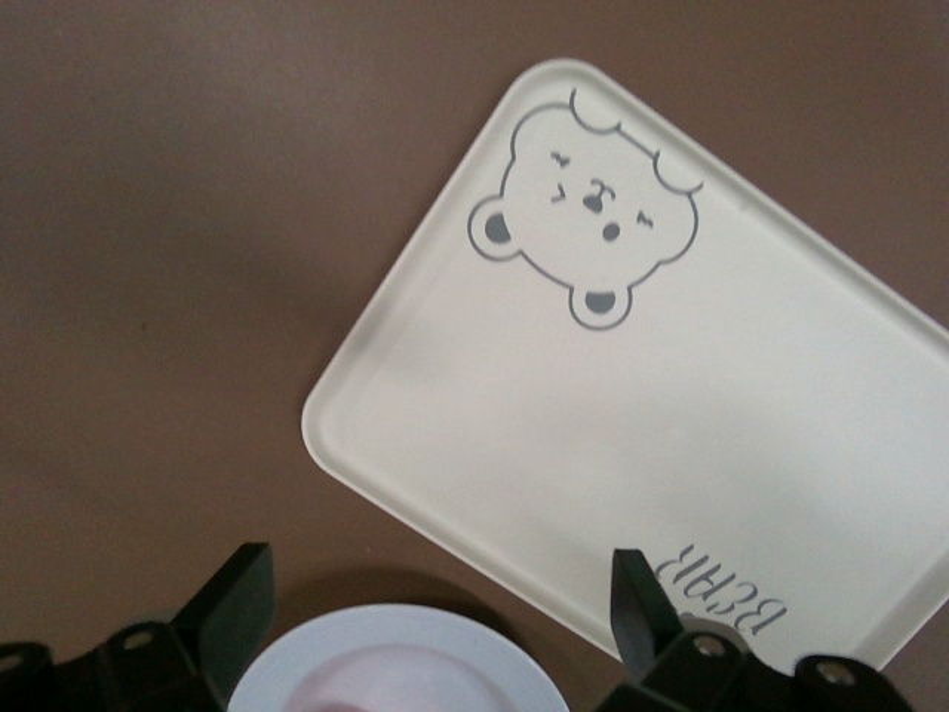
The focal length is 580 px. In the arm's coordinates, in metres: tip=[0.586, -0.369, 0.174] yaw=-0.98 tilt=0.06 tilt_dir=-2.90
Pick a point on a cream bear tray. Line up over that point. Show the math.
Cream bear tray: pixel (608, 355)
Where the gripper would land: (468, 424)
Gap right in the picture ≈ 0.081 m
Gap up in the picture ≈ 0.041 m
Picture right, in the arm's axes = (cos(yaw), sin(yaw)) = (cos(-0.98), sin(-0.98)) = (0.557, -0.830)
Picture up, in the arm's axes = (-sin(yaw), cos(yaw)) = (0.830, 0.557)
Move = gap right × picture right + gap up × picture up = 0.081 × (0.557, -0.830) + 0.041 × (0.830, 0.557) = (0.079, -0.044) m
Target = tip + move = (0.586, -0.369) + (0.079, -0.044) = (0.665, -0.413) m
Length of the move = √(0.079² + (-0.044)²) = 0.090 m
Lined up before the move (within 0.02 m)? 0.090 ≥ 0.02, so no
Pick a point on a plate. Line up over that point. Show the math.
Plate: pixel (366, 659)
Where the gripper would land: (468, 424)
Gap right in the picture ≈ -0.065 m
Gap up in the picture ≈ -0.148 m
Picture right, in the arm's axes = (cos(yaw), sin(yaw)) = (cos(-0.98), sin(-0.98)) = (0.557, -0.830)
Picture up, in the arm's axes = (-sin(yaw), cos(yaw)) = (0.830, 0.557)
Move = gap right × picture right + gap up × picture up = -0.065 × (0.557, -0.830) + (-0.148) × (0.830, 0.557) = (-0.159, -0.028) m
Target = tip + move = (0.586, -0.369) + (-0.159, -0.028) = (0.427, -0.397) m
Length of the move = √((-0.159)² + (-0.028)²) = 0.161 m
Lined up before the move (within 0.02 m)? 0.161 ≥ 0.02, so no
